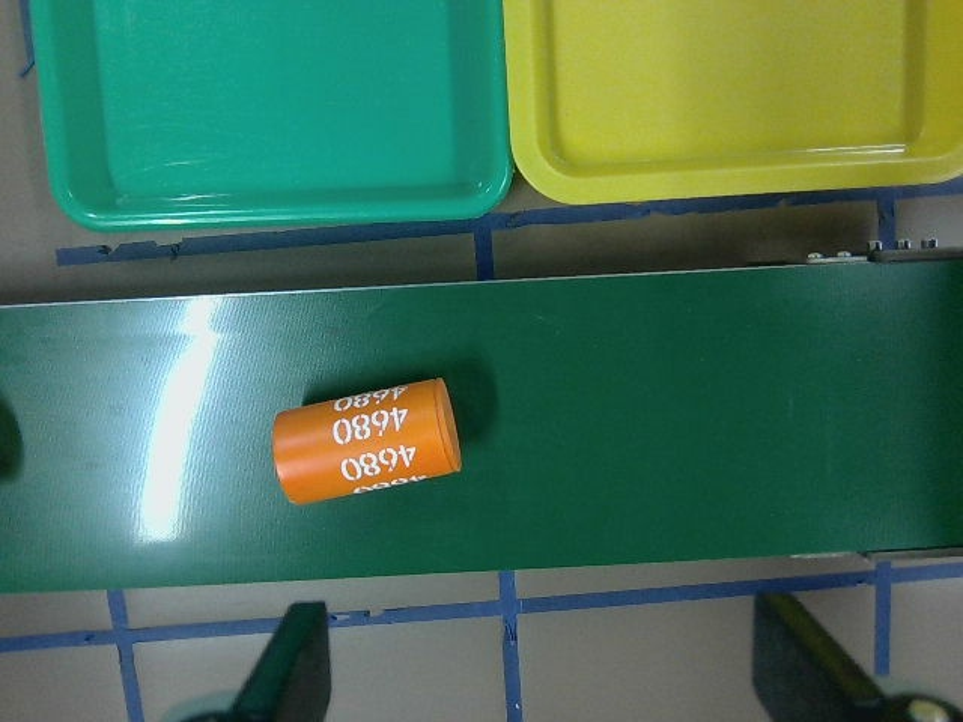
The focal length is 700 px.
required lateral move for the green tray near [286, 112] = left
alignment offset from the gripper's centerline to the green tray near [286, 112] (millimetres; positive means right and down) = -125, -177
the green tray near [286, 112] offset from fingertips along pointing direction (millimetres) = 252
